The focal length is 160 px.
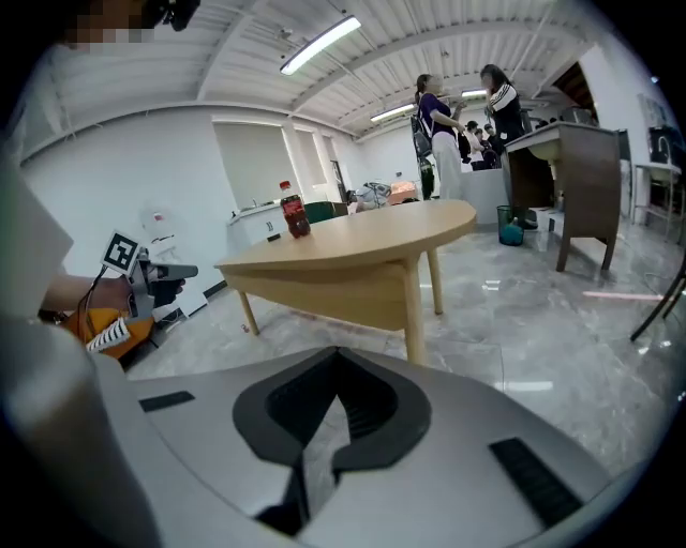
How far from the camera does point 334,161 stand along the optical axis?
4129 millimetres

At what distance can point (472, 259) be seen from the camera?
896 mm

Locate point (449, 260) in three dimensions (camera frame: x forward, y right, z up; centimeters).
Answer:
(97.4, 72.7, 6.7)

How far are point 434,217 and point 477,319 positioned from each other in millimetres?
542

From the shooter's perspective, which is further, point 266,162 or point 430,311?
point 266,162

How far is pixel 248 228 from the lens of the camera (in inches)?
68.68

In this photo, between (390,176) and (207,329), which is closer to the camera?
(207,329)

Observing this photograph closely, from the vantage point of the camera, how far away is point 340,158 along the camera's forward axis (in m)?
4.12

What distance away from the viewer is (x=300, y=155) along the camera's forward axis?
2967mm

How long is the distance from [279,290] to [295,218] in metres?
0.20

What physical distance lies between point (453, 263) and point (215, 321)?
71.30 inches

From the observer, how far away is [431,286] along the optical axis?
0.80m

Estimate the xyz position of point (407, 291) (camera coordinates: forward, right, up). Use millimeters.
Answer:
(183, 78, -25)

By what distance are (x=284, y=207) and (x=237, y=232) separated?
1.92 meters

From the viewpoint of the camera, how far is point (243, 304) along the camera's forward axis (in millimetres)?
761

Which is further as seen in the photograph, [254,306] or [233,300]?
[233,300]

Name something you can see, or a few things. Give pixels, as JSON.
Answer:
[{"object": "table leg", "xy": [413, 304]}]

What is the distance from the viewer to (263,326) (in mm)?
881
